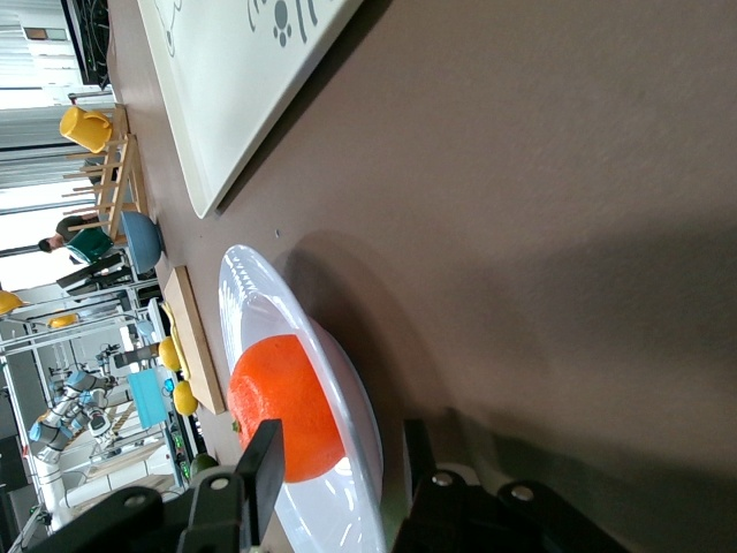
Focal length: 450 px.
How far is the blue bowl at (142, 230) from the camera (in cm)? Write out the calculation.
True span ≈ 12.1 cm
Edge pixels: (137, 212), (151, 269)
Span in the image = √((151 - 137)² + (269 - 212)²) = 59 px
Distance = focal length × true span / span in the image = 450 × 12.1 / 59 = 92.3 cm
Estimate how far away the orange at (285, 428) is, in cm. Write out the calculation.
True span ≈ 7.0 cm
Edge pixels: (255, 345), (305, 480)
Span in the image = √((305 - 255)² + (480 - 345)²) = 144 px
Distance = focal length × true span / span in the image = 450 × 7.0 / 144 = 21.9 cm
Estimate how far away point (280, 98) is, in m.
0.206
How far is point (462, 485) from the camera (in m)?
0.113
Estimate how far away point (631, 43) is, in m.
0.087
